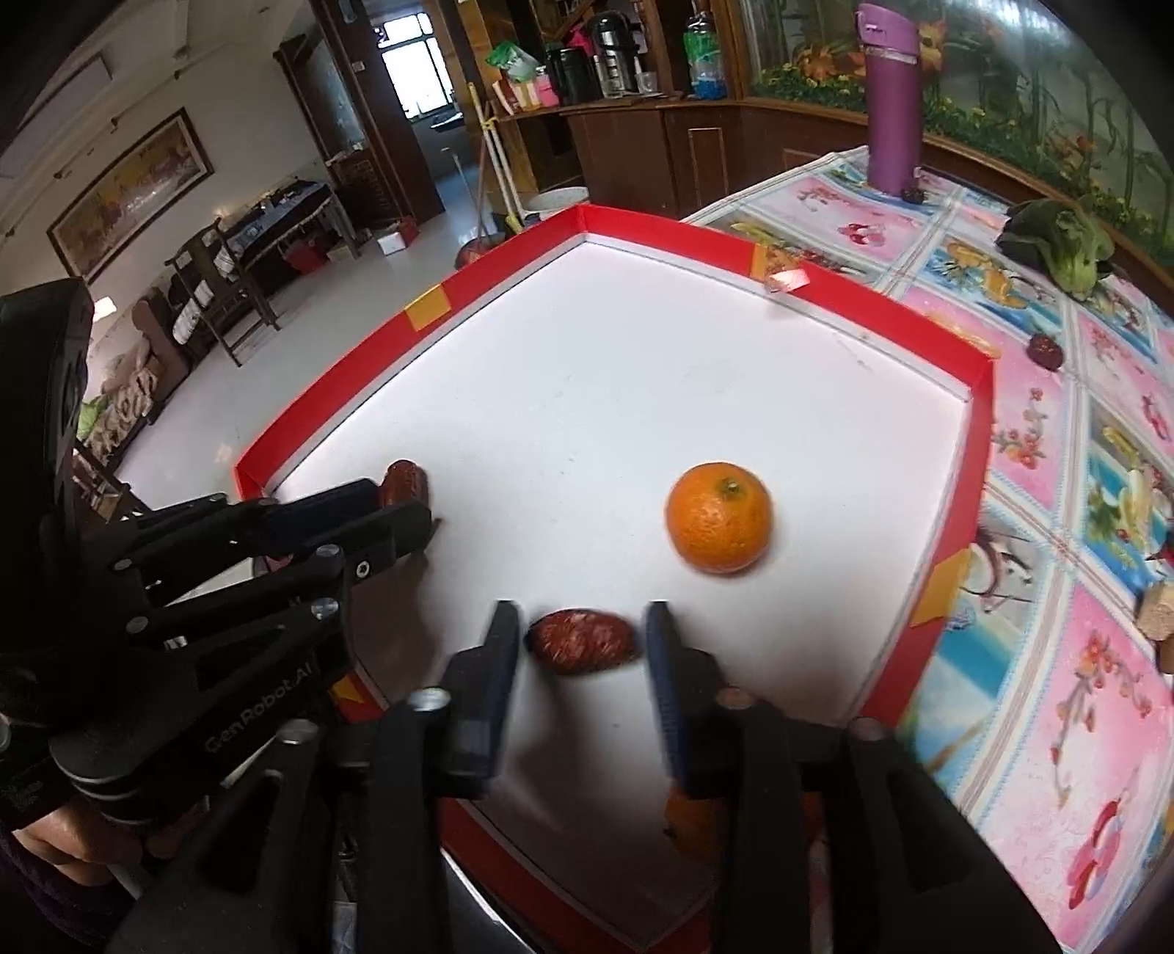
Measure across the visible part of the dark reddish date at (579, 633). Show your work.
Real size ≈ 1.8 cm
Edge pixels: (575, 609), (586, 672)
Size in pixels = √((586 − 575)² + (672 − 609)²) = 64 px
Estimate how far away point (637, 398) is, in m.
0.179
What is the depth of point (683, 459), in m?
0.159
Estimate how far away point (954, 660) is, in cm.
10.2
